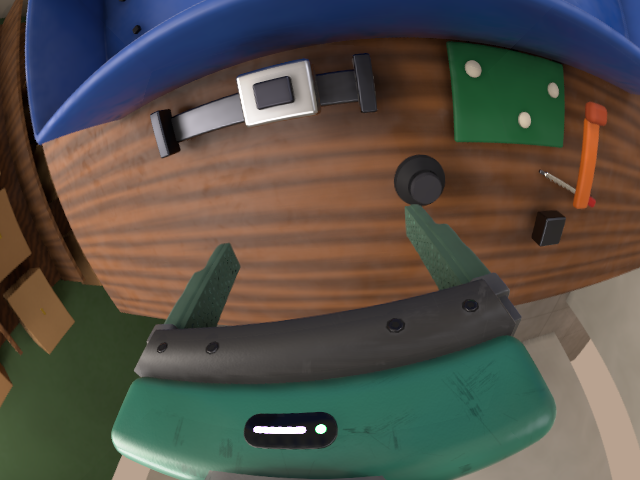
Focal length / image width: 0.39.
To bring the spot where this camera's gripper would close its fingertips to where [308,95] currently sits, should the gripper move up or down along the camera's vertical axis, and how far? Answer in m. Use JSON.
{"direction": "up", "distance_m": 0.126}

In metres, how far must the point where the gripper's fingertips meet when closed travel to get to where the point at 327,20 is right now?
0.187

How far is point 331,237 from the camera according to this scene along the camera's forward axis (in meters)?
0.369

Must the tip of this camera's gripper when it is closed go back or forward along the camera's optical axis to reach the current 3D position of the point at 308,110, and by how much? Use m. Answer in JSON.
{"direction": "forward", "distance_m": 0.048}

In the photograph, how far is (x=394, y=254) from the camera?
37.2 centimetres

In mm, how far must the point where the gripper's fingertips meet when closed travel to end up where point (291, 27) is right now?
186

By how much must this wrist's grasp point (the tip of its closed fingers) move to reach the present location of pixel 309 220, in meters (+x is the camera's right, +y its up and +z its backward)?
(-0.013, 0.027, -0.205)

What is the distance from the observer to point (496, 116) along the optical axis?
0.231 metres

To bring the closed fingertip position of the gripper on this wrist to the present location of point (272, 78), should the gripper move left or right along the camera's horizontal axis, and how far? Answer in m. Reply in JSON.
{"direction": "left", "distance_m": 0.041}

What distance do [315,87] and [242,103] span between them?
7.0 cm

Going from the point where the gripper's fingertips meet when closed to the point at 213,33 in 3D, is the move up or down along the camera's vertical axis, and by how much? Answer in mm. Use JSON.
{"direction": "up", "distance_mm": 158}

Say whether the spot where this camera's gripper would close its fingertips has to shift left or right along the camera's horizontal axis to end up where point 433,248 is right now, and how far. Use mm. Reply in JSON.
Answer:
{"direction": "right", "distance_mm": 53}

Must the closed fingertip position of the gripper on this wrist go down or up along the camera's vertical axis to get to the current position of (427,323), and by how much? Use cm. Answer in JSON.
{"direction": "down", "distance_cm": 2.1}

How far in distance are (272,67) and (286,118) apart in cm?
5.1

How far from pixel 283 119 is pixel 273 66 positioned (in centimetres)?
5.2

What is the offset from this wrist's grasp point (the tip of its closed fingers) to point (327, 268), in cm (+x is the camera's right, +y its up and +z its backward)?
(1.4, -4.7, -24.6)

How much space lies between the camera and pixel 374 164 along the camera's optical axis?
306 millimetres

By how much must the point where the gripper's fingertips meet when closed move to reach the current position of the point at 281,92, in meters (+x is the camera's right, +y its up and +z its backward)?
(-0.032, 0.126, -0.035)

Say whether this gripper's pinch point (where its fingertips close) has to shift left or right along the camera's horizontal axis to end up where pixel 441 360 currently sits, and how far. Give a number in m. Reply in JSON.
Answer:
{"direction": "right", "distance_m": 0.028}

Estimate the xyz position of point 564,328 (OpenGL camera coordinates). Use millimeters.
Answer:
(2362, -855, -1460)
